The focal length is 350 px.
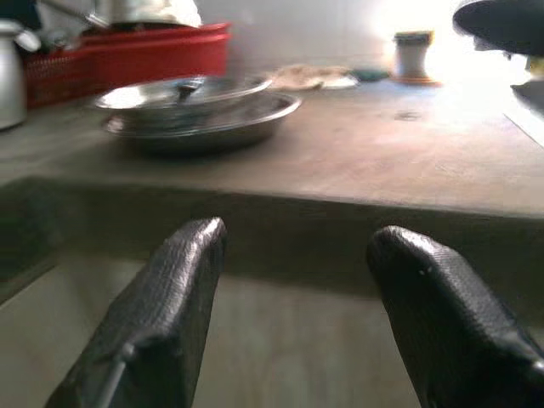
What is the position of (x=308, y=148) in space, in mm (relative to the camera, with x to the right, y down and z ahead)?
(28, -48, 297)

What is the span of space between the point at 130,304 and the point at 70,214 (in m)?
0.267

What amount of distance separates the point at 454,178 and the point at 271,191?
11.9 cm

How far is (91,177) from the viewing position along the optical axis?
26.8 centimetres

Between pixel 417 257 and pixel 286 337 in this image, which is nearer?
pixel 417 257

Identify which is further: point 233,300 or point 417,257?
point 233,300

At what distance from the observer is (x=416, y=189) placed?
0.695 ft

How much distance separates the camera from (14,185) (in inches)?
10.82

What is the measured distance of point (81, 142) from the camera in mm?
368

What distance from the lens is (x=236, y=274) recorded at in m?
0.260

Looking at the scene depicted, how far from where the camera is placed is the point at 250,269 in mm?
252

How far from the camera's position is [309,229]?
21.8 cm

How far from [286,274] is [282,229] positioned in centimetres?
3.8

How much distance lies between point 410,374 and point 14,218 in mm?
315

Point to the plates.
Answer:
(195, 101)

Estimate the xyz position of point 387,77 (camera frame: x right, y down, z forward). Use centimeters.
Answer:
(20.0, -22.8, 62.3)

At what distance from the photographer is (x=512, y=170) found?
0.230m
